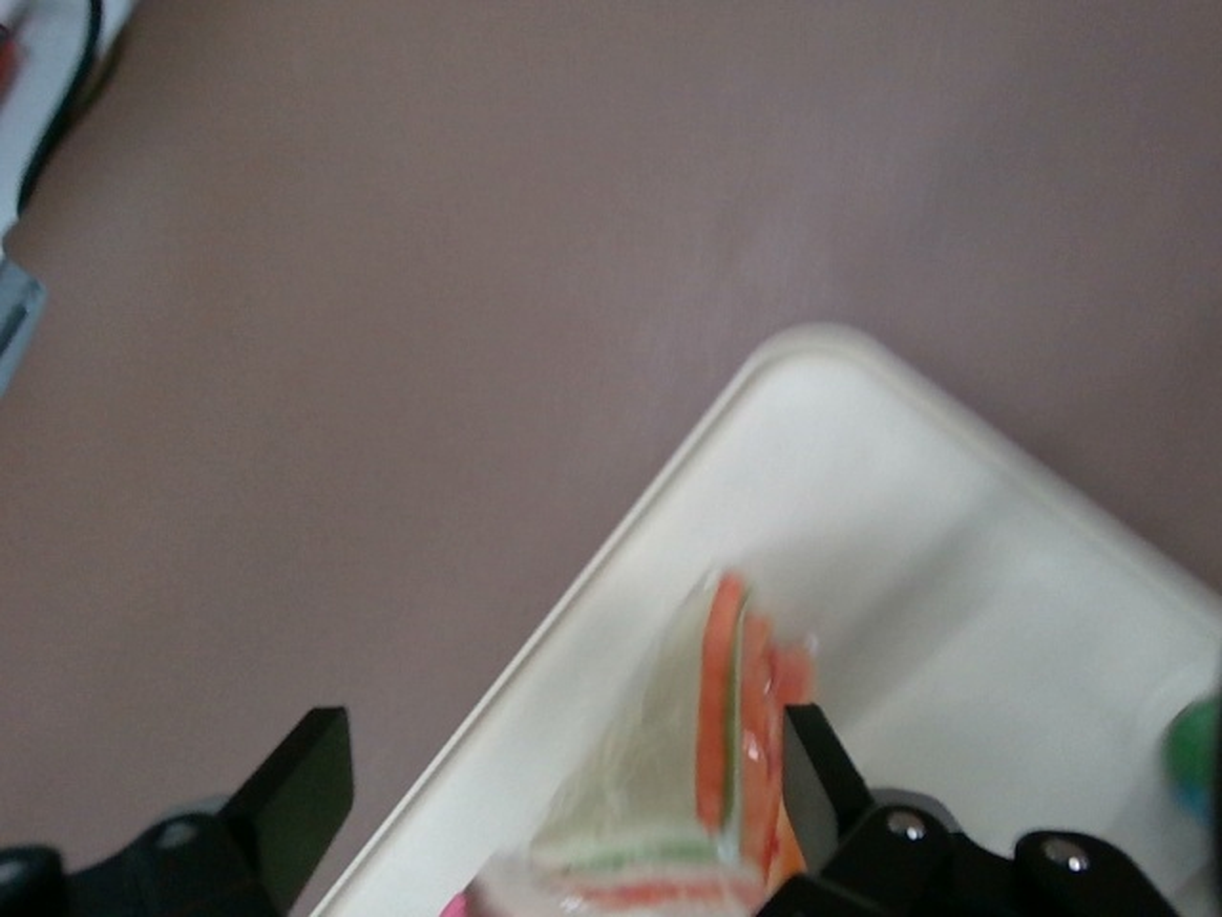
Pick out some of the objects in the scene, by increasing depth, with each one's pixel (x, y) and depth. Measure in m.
1. white plastic tray: [995, 646], 0.277 m
2. plastic-wrapped sandwich: [676, 809], 0.278 m

